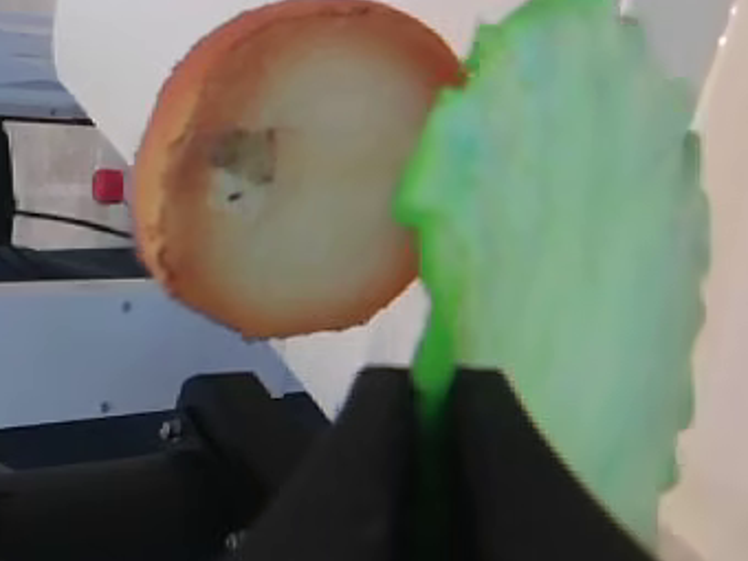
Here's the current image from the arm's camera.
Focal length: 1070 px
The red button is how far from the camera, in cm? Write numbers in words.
Ninety-four centimetres

